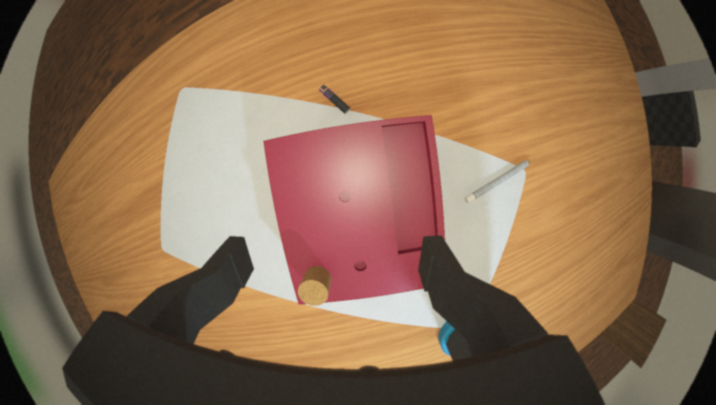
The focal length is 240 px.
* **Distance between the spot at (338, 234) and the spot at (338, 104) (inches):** 5.9 inches
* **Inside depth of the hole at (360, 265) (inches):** 0.2 inches
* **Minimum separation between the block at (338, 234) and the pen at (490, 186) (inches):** 2.3 inches
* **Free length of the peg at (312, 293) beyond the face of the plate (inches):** 1.2 inches
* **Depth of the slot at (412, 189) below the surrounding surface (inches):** 0.4 inches
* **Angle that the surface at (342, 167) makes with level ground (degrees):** 0 deg
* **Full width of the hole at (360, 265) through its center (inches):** 0.5 inches
